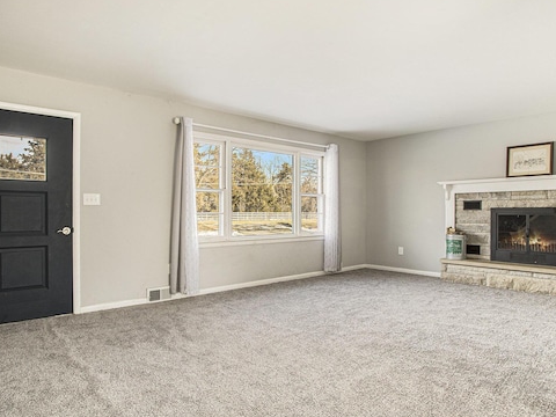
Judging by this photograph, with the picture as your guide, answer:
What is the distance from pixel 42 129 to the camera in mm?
3795

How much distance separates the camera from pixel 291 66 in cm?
360

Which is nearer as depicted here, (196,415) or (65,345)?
(196,415)

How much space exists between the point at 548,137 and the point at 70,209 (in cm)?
606

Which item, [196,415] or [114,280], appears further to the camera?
[114,280]

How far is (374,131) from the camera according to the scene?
254 inches

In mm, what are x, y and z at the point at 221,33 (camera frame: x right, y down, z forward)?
(-431, -1338, 2942)

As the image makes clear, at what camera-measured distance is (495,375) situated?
252 cm

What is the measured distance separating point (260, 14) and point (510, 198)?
4.72 m

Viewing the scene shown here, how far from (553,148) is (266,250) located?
4.14 meters

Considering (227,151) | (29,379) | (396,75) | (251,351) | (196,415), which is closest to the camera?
(196,415)

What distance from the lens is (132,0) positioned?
2.49 metres

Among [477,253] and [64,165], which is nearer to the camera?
[64,165]

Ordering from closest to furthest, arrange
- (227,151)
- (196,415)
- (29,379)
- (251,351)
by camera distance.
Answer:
(196,415) < (29,379) < (251,351) < (227,151)

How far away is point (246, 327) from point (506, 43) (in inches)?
128

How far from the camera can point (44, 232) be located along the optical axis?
150 inches

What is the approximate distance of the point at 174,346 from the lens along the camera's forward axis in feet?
9.85

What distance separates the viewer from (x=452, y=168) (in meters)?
6.20

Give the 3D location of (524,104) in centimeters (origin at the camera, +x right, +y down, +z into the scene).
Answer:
(310, -130, 493)

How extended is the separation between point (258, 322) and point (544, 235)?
166 inches

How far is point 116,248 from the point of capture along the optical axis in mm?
4245

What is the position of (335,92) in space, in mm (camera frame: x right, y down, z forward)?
(645, -1315, 4380)

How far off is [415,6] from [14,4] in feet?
8.70
